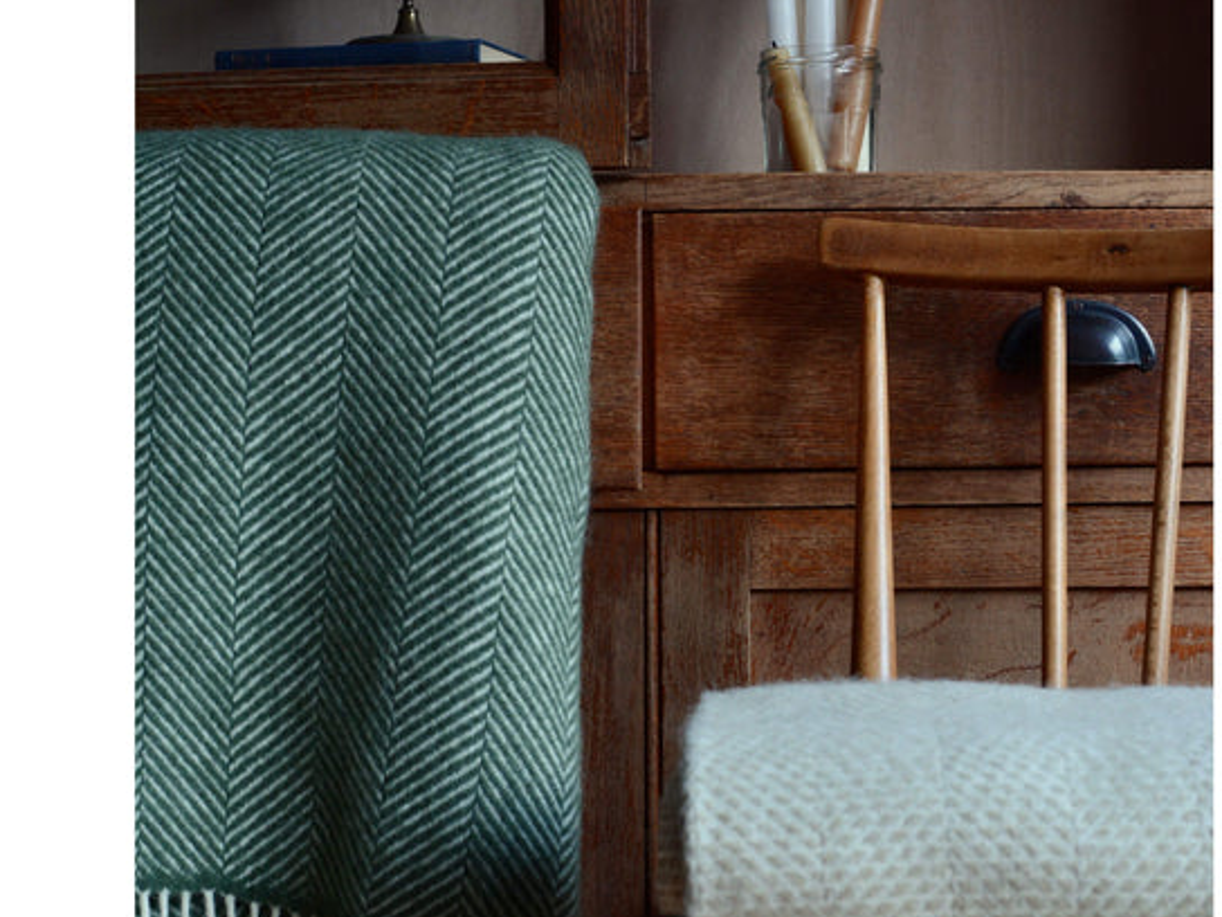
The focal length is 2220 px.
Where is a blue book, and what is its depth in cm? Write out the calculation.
Position in the image: (367, 55)
Edges: (216, 59), (522, 55)
Size in the image = √((522 − 216)² + (59 − 55)²) = 306 px
Real size ≈ 20.5 cm
Depth = focal length × real size ÷ size in the image = 2220 × 20.5 ÷ 306 = 148.7 cm
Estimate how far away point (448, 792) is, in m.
1.20
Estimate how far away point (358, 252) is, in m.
1.25
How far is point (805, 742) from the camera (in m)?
1.01
